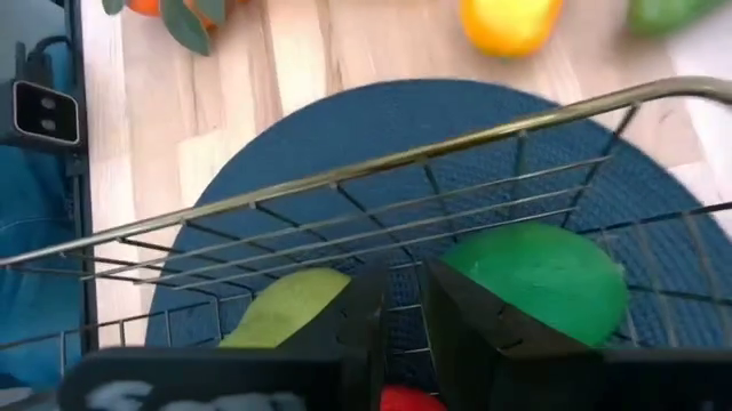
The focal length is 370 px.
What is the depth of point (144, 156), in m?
0.294
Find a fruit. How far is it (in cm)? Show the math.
Location: (507, 24)
Endpoints: (463, 28), (553, 28)
Size in pixels = 553 - 463 = 90 px
Physical size ≈ 4.6 cm
Distance from the camera = focal length · physical size / size in pixels = 370 · 4.6 / 90 = 18.9 cm
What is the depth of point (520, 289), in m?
0.145
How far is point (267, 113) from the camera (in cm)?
26.6
